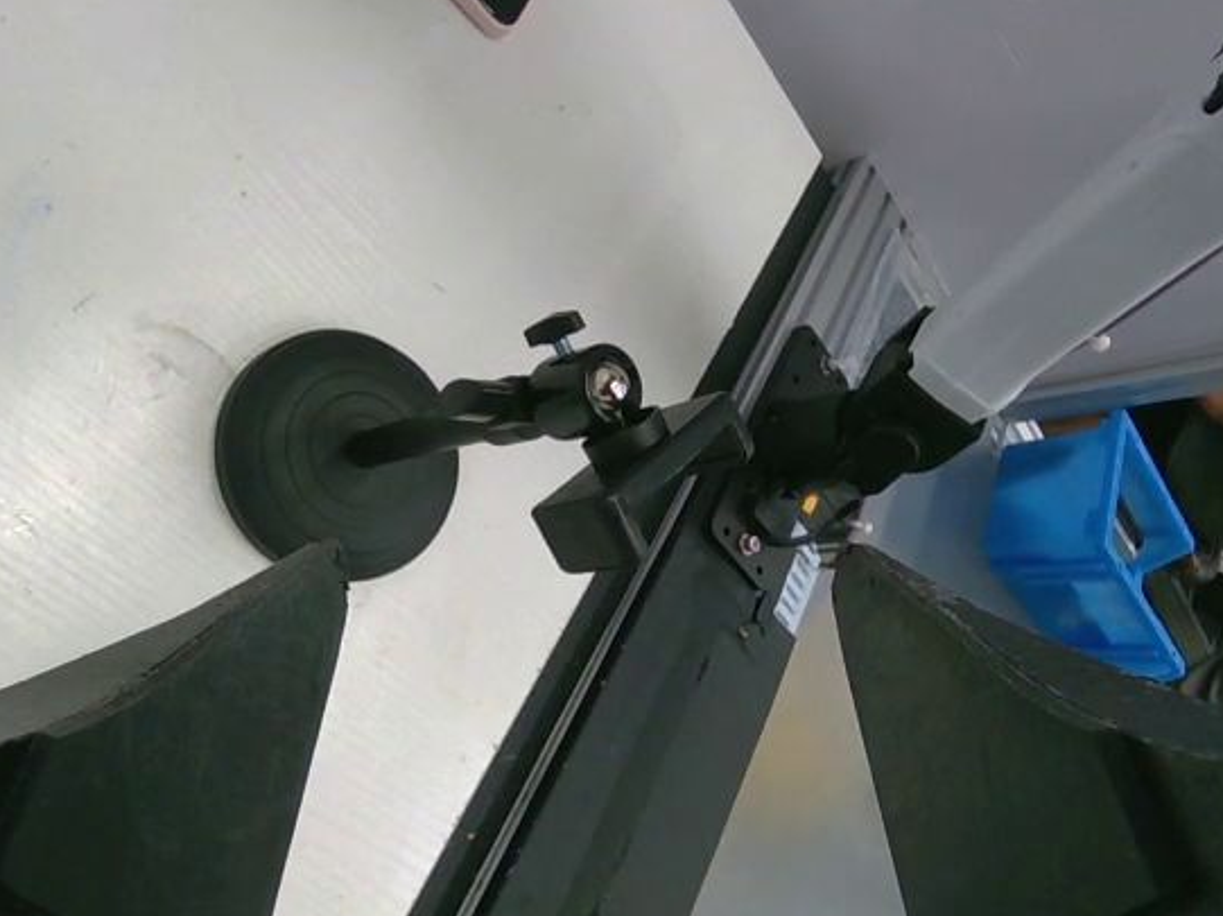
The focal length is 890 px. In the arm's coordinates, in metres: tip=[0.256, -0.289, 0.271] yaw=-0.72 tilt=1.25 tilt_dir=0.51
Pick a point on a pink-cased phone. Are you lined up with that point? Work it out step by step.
Pink-cased phone: at (469, 5)
Where the gripper would land if it went straight down: (120, 615)
Offset right in the picture ≈ 0.133 m
Offset up in the picture ≈ 0.329 m
Picture right, in the arm's axes = (cos(yaw), sin(yaw)) = (cos(-0.72), sin(-0.72)) = (0.752, -0.659)
Picture up, in the arm's axes = (-sin(yaw), cos(yaw)) = (0.659, 0.752)
Move = offset right * picture right + offset up * picture up = 0.133 * (0.752, -0.659) + 0.329 * (0.659, 0.752) = (0.317, 0.160) m
New position = tip + move = (0.256, -0.289) + (0.317, 0.160) = (0.573, -0.129) m
Length of the move = sqrt(0.317^2 + 0.160^2) = 0.355 m
Lined up (within 0.02 m)? 0.355 >= 0.02, so no
